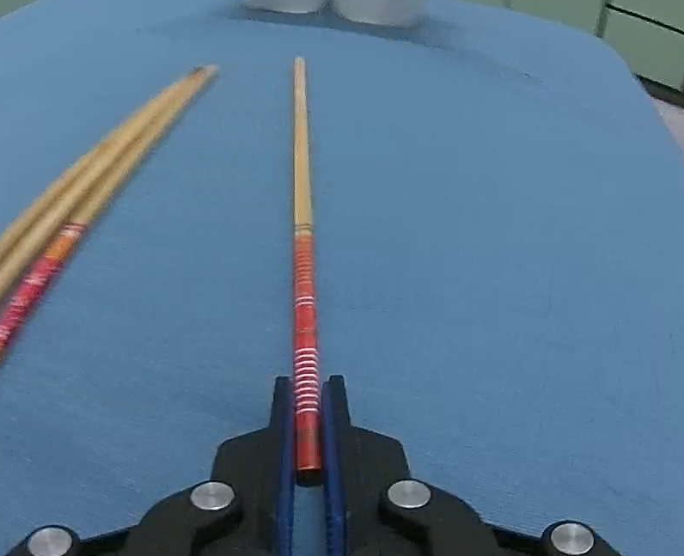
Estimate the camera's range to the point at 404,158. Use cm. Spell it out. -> twenty-two centimetres
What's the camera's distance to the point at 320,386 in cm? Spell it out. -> fourteen centimetres
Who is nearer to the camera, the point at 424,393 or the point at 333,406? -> the point at 333,406
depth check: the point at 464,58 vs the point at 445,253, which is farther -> the point at 464,58
